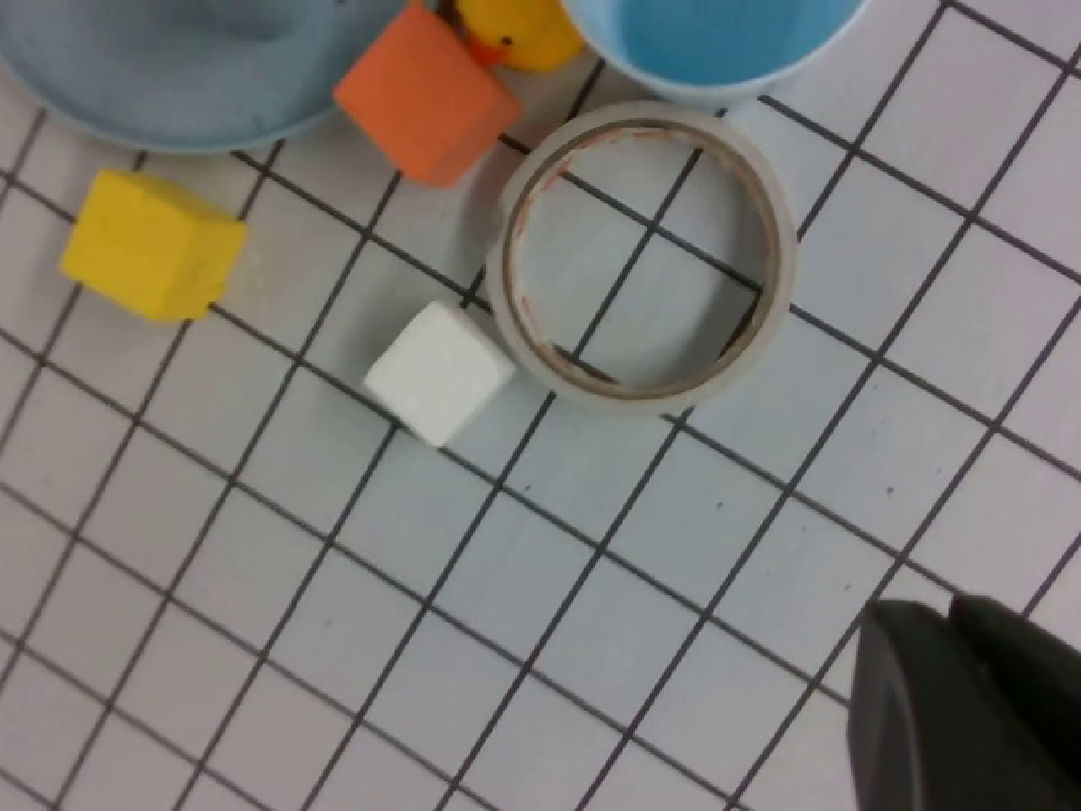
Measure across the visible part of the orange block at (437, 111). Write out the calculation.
True span ≈ 4.5 cm
Opposite edges: (372, 46), (481, 155)
Span in the image = sqrt((481 - 372)^2 + (155 - 46)^2) = 154 px
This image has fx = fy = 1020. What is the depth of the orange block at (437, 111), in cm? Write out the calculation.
Distance = focal length * true span / span in the image = 1020 * 4.5 / 154 = 29.8 cm
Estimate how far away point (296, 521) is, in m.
0.356
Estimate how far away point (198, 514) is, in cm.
36.2
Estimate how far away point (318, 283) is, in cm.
34.8
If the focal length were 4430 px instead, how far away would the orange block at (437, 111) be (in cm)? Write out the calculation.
Distance = focal length * true span / span in the image = 4430 * 4.5 / 154 = 129.4 cm
